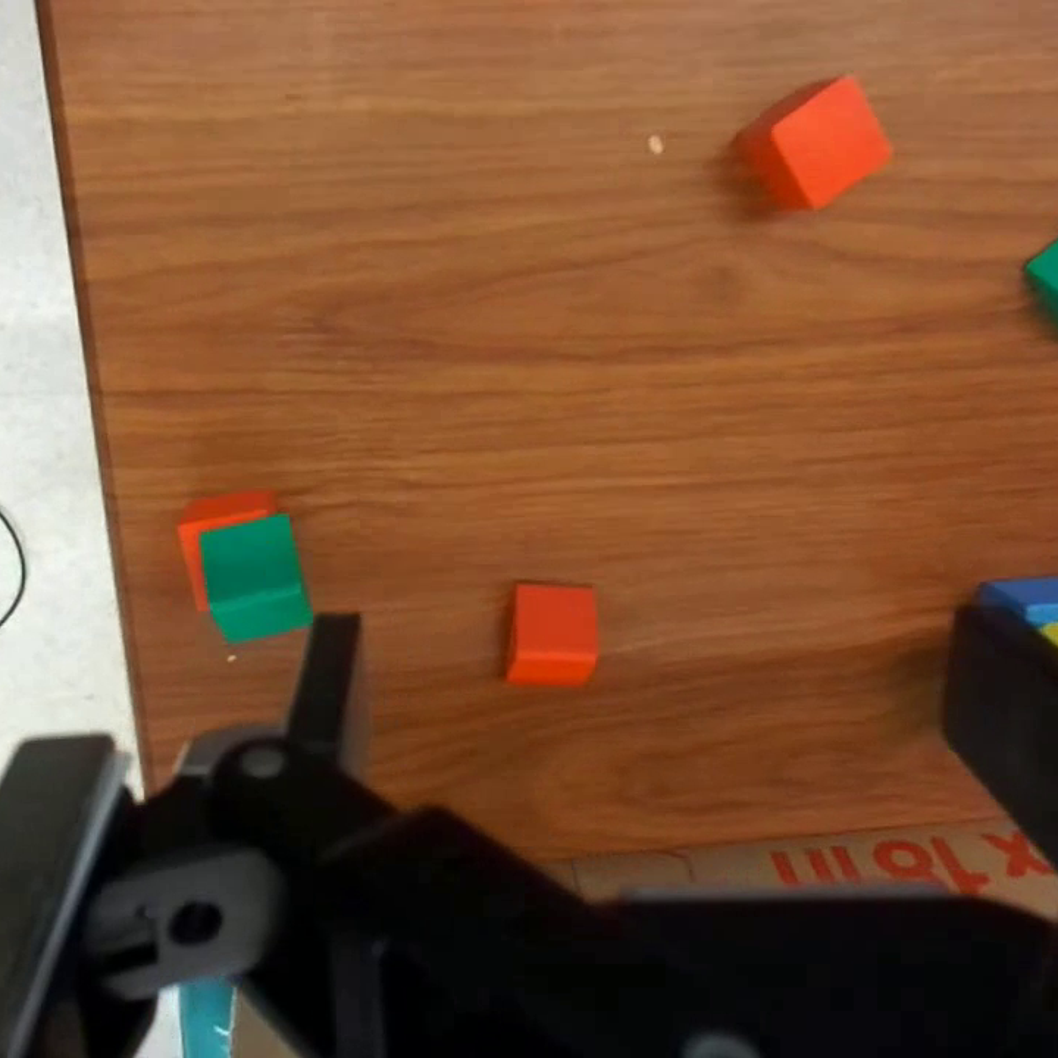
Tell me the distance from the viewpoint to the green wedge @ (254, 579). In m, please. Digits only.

0.339

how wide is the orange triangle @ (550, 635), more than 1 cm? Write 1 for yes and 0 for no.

1

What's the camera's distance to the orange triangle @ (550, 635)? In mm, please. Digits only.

384

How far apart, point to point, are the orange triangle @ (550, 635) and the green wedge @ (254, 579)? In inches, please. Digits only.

4.3

